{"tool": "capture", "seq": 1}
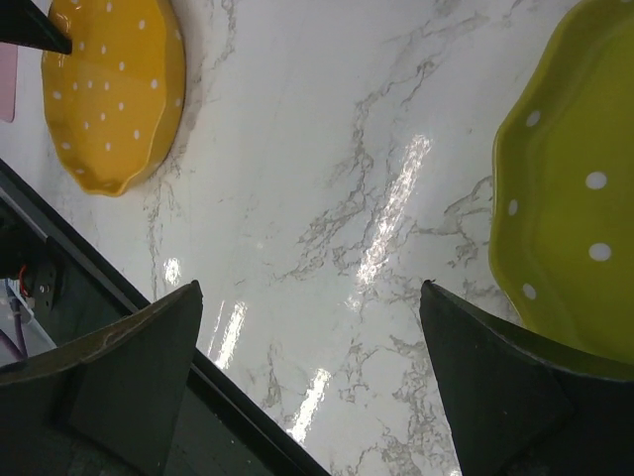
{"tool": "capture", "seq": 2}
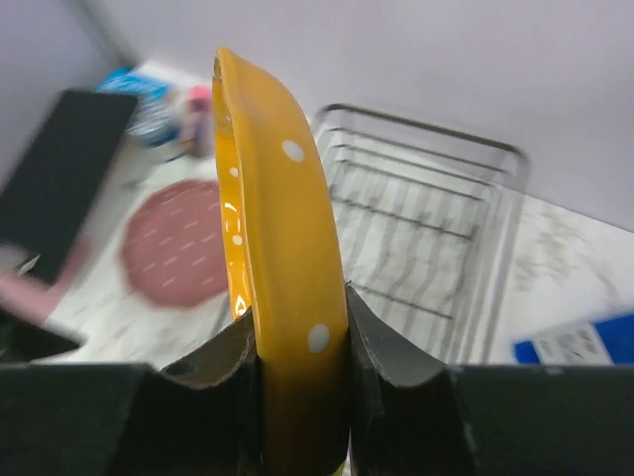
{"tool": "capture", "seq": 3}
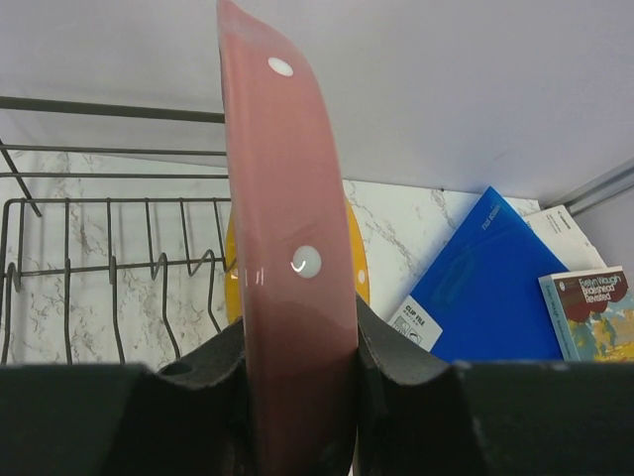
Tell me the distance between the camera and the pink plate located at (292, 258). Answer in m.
0.08 m
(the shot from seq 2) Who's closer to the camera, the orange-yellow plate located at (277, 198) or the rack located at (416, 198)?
the orange-yellow plate
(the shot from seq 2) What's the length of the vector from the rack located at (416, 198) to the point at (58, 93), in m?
0.64 m
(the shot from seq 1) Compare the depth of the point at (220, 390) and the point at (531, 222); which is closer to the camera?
the point at (531, 222)
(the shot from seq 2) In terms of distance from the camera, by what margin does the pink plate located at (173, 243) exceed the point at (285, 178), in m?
0.45 m
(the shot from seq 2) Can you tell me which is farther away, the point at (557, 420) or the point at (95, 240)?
the point at (95, 240)
